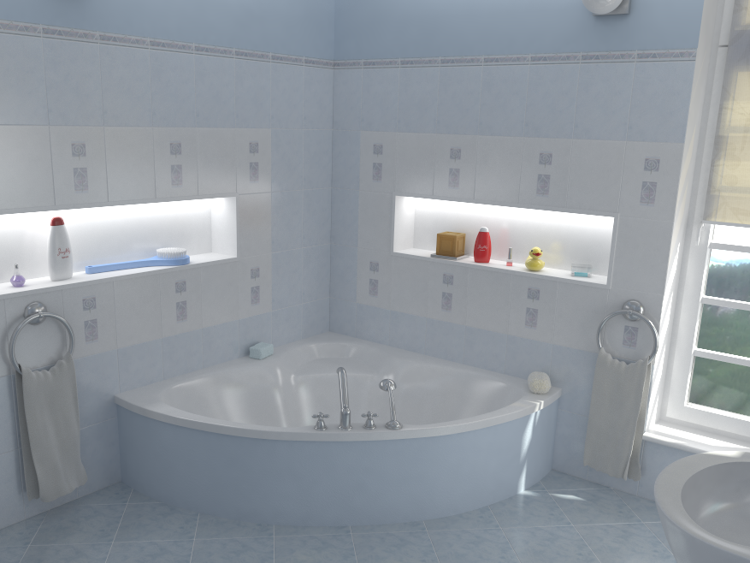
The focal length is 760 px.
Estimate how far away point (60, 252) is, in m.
3.290
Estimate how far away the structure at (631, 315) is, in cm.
353.5
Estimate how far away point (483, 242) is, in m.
4.014
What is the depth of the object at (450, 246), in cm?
418.1
